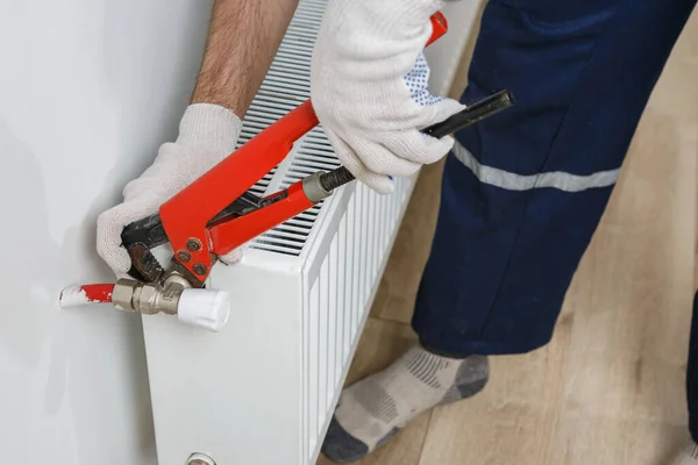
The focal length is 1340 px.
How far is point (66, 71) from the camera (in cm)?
122.0
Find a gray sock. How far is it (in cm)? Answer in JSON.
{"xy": [398, 400], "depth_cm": 183.2}
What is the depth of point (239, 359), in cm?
137.0
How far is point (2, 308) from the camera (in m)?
1.193
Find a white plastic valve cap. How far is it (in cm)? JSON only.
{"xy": [205, 308], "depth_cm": 126.6}
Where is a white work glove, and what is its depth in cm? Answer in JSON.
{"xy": [169, 178], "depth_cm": 129.9}
